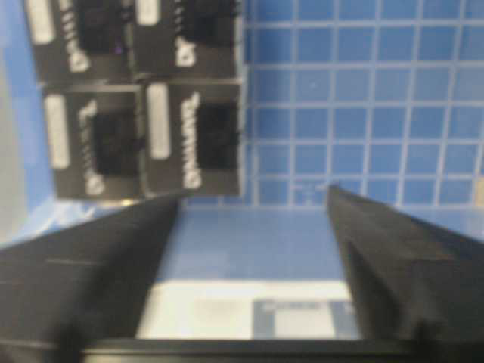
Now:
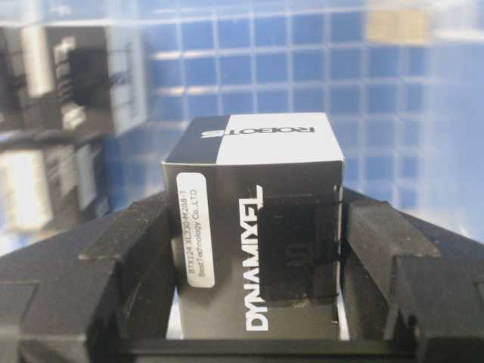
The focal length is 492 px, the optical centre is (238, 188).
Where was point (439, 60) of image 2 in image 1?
out of view
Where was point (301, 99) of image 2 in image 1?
[427, 38]
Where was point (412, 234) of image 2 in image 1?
on the gripper
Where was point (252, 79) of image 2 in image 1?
[373, 12]
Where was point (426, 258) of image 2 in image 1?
on the gripper
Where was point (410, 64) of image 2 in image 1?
out of view
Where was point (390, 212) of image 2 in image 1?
on the gripper
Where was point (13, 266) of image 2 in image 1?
on the gripper
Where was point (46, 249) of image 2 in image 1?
on the gripper
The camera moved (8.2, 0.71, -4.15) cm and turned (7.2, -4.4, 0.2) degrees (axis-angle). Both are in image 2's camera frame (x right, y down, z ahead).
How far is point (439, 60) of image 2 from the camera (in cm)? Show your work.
Match in image 1: out of view, so can't triangulate
Estimated depth ≈ 28.7 cm
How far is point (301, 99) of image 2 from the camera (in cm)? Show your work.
Match in image 1: (427, 38)
Lens distortion: small
Corrected for the turn = (427, 38) rotated by (-7.2, 4.4, -0.2) degrees = (465, 99)
Parallax in x = 465 − 301 = 164 px
Pixels from centre = 465 − 238 = 227 px
Depth = (focal length × move right − pixels from centre × move ahead) ÷ parallax = (492 × 8.2 − 227 × (-4.15)) ÷ 164 = (4034.4 − (-942.05)) ÷ 164 = 4976.45 ÷ 164 = 30.3 cm
